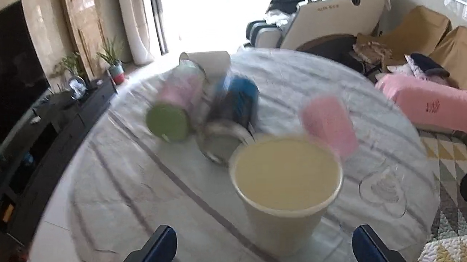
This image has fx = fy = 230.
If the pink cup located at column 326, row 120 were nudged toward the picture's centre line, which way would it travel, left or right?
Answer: left
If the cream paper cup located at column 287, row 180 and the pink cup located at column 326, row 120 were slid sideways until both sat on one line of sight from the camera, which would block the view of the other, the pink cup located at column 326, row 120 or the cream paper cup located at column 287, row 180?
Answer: the cream paper cup
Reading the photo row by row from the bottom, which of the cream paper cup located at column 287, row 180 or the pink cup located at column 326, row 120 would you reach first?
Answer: the cream paper cup
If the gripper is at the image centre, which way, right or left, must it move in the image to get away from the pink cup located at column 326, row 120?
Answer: left
